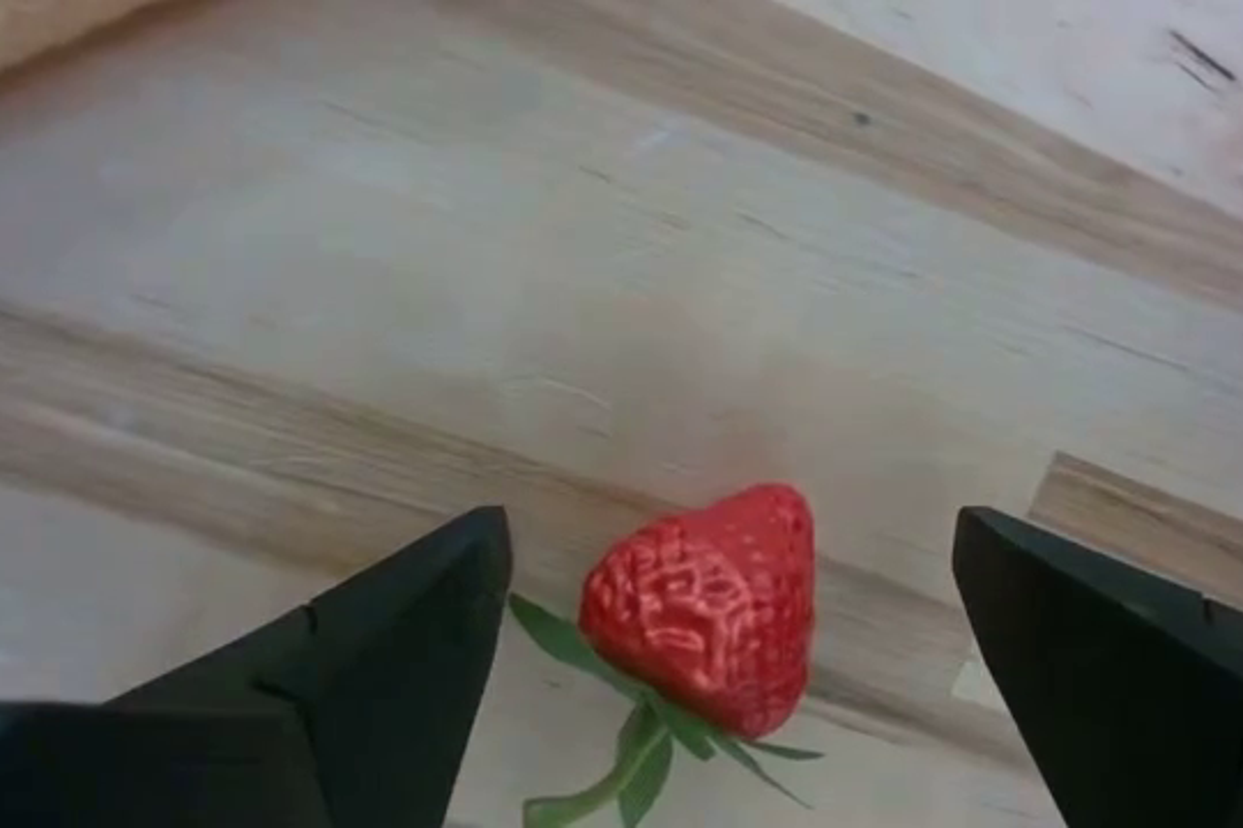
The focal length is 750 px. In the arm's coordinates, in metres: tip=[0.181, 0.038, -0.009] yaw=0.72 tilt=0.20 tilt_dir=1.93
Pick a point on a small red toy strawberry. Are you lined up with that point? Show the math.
Small red toy strawberry: at (705, 603)
Going straight down, the gripper lands at: (755, 539)
Error right in the picture ≈ -0.009 m
Error up in the picture ≈ 0.000 m
Picture right, in the arm's axes = (cos(yaw), sin(yaw)) = (cos(0.72), sin(0.72)) = (0.752, 0.659)
Picture up, in the arm's axes = (-sin(yaw), cos(yaw)) = (-0.659, 0.752)
Move = error right × picture right + error up × picture up = -0.009 × (0.752, 0.659) + 0.000 × (-0.659, 0.752) = (-0.007, -0.006) m
Goal = tip + move = (0.181, 0.038) + (-0.007, -0.006) = (0.174, 0.032) m
Distance to move = √((-0.007)² + (-0.006)²) = 0.009 m
Lined up (within 0.02 m)? 0.009 < 0.02, so yes
